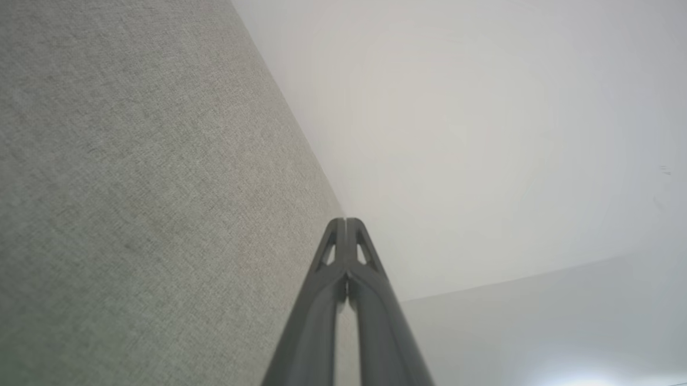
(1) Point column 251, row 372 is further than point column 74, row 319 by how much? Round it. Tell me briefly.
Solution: Estimated 7 cm.
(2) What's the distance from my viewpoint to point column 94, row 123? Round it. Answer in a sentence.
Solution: It's roughly 15 cm from the lens.
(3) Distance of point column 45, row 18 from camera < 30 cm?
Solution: Yes.
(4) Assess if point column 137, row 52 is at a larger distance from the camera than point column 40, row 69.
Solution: Yes.
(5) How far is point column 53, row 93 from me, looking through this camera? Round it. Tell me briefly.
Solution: About 13 cm.
